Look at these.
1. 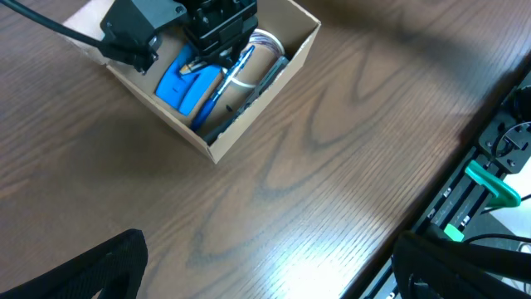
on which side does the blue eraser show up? Left
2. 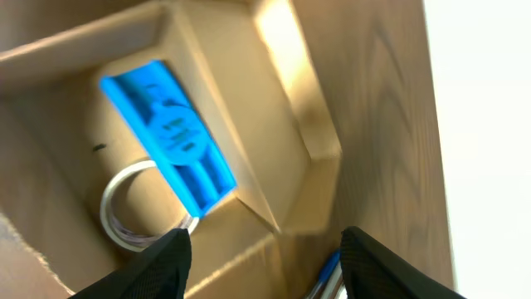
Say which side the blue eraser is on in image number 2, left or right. Left
